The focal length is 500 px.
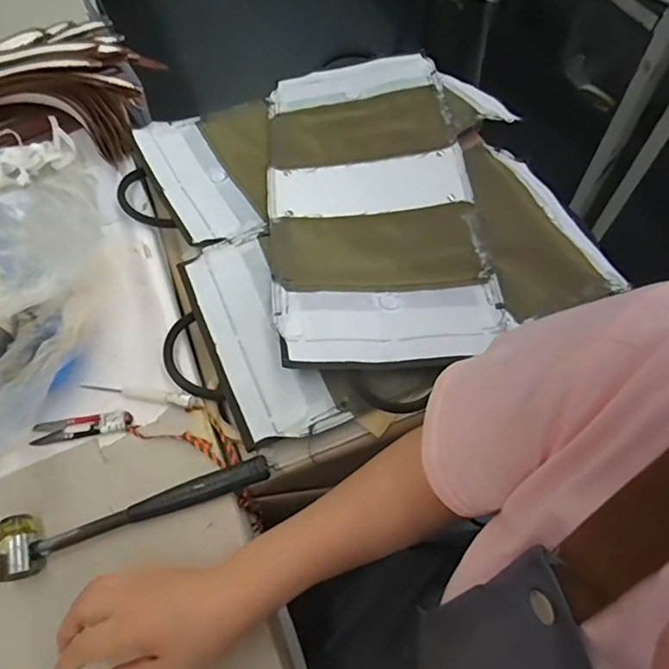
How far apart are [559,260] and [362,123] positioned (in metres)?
0.322

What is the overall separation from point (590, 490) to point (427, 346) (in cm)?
30.0

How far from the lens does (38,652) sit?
41.3cm

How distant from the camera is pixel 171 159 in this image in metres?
0.664

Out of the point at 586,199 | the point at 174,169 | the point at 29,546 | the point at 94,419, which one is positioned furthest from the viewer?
the point at 586,199

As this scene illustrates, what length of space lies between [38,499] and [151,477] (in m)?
0.113

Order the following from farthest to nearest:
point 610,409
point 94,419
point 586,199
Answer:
point 586,199
point 94,419
point 610,409

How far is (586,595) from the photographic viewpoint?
213 mm

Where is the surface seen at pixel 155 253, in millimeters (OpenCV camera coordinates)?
(-216, -97, 597)

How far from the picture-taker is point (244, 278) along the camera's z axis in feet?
1.791

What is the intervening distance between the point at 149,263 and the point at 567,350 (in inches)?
19.15

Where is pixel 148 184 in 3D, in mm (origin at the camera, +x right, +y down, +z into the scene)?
(-244, -198, 652)

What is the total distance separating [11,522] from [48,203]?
0.964 feet

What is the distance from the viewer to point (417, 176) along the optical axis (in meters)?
0.634

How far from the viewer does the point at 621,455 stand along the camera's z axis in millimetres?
207

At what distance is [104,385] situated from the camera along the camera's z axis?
520mm

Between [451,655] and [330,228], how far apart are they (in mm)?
453

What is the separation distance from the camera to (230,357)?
512 millimetres

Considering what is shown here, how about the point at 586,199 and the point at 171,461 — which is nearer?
the point at 171,461

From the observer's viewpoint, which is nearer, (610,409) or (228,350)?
(610,409)

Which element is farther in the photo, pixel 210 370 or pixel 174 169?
pixel 174 169

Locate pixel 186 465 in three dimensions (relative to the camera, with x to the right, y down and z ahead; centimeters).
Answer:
(-13.9, 12.4, 46.6)

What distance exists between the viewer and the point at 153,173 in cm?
64.3
